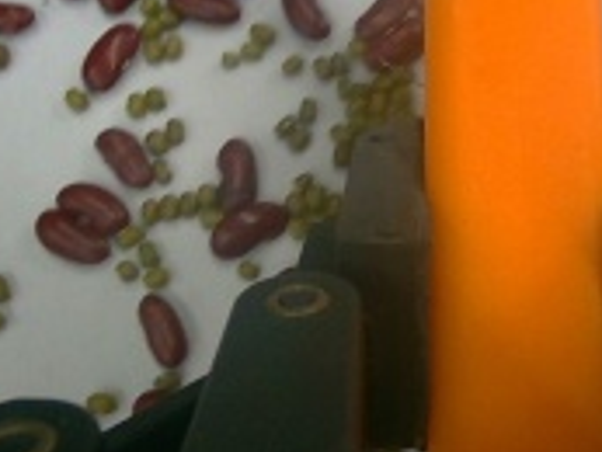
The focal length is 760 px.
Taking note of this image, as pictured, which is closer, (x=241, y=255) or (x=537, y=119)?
(x=537, y=119)

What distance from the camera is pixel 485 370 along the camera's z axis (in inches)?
2.89

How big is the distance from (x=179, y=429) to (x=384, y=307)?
0.02m

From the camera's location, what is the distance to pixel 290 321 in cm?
7.0

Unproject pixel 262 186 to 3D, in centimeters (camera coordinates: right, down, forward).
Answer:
(-0.7, -0.9, 16.5)

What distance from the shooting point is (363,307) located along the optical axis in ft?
0.24

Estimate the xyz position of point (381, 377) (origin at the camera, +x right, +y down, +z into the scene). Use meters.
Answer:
(0.008, 0.015, 0.075)

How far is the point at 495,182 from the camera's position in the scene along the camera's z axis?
70 mm

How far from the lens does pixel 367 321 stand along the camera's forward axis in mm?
74

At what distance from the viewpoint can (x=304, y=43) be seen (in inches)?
6.77

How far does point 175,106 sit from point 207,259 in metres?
0.04

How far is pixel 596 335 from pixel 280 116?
0.11m

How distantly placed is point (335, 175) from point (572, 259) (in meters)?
0.10

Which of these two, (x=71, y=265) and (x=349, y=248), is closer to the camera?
(x=349, y=248)

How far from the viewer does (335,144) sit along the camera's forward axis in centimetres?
16.6

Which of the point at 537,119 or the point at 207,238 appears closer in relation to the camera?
the point at 537,119

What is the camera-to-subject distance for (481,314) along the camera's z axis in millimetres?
72

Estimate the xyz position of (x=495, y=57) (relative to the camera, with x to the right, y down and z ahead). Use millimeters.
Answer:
(19, -16, 70)

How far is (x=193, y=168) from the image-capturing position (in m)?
0.17

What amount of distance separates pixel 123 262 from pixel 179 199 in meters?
0.02

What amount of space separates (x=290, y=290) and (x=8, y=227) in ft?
0.35
